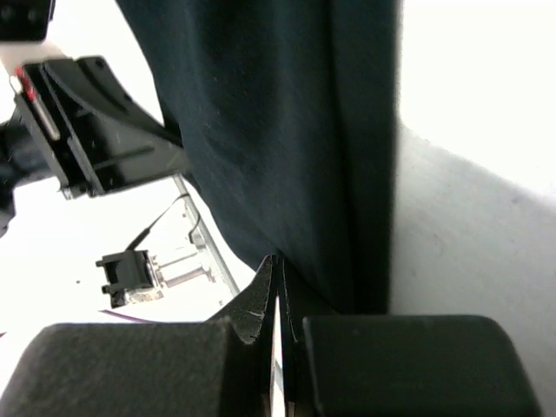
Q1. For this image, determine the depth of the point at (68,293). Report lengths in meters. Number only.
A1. 0.819

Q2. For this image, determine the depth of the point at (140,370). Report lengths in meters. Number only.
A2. 0.031

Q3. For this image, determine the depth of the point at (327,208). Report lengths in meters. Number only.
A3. 0.114

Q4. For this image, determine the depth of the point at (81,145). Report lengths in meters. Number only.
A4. 0.249

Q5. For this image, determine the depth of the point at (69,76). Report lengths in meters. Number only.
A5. 0.240

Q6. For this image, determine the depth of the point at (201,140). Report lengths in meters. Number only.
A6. 0.187

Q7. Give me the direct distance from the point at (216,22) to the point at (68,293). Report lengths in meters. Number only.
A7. 0.891

